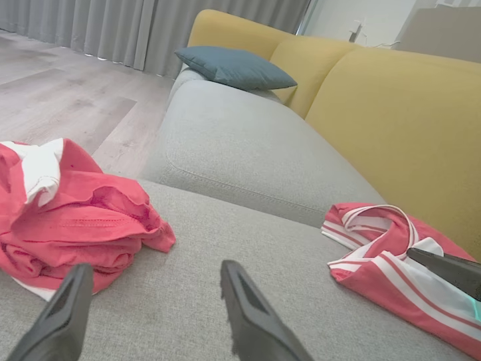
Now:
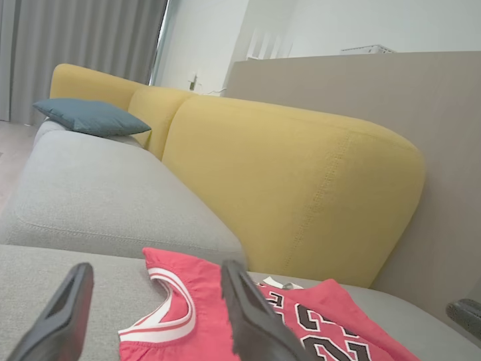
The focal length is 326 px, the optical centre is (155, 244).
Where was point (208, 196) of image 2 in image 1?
[363, 166]
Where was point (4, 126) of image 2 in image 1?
[139, 75]
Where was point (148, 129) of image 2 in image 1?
[293, 85]
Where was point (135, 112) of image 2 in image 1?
[281, 64]
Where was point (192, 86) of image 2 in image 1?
[353, 37]
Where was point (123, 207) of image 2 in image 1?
[275, 164]
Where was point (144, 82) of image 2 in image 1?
[291, 31]
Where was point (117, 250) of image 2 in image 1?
[264, 210]
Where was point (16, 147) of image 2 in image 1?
[148, 96]
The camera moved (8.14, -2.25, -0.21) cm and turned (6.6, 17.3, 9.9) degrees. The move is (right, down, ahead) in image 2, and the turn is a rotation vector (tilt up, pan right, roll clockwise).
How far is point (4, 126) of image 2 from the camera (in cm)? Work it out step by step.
Match in image 1: (139, 75)
Lens distortion: small
Without the rotation = (139, 75) rotated by (-6.6, -17.3, -9.9) degrees = (12, 124)
Disparity in x = 12 - 4 = 8 px, too small to triangulate
Depth ≈ 307.3 cm
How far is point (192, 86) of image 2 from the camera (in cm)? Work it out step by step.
Match in image 1: (353, 37)
Lens distortion: too large to triangulate
Depth ≈ 229.4 cm
